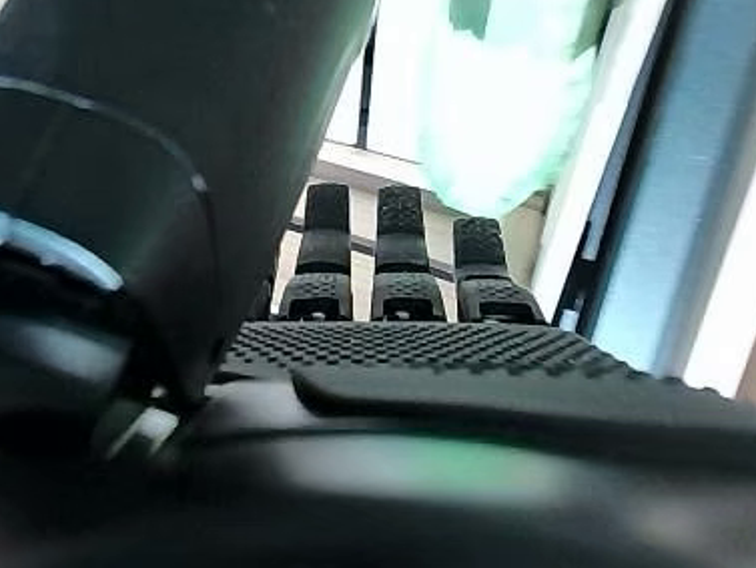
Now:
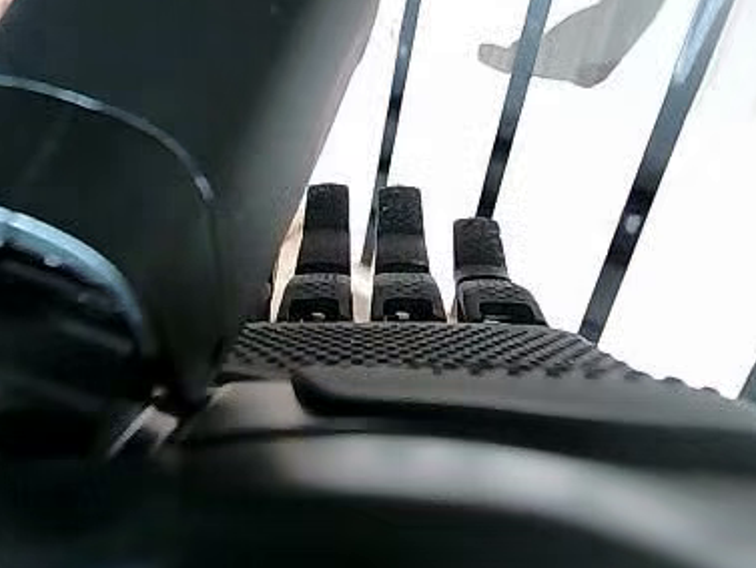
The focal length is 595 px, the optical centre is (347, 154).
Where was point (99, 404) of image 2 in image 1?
on the gripper
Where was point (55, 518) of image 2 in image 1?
on the gripper
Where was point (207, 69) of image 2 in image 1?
on the gripper
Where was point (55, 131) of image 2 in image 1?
on the gripper
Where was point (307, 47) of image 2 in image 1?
on the gripper
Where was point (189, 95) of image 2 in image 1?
on the gripper
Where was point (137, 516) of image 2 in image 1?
on the gripper
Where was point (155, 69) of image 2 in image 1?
on the gripper
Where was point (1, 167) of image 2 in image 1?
on the gripper
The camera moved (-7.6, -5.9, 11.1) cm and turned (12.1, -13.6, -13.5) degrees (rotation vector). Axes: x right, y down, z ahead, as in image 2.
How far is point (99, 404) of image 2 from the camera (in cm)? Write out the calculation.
In image 1: it moves with the camera, so can't triangulate
Depth by eye ≈ 4.7 cm
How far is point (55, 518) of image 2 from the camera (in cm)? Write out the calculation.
In image 1: it moves with the camera, so can't triangulate
Depth by eye ≈ 3.9 cm
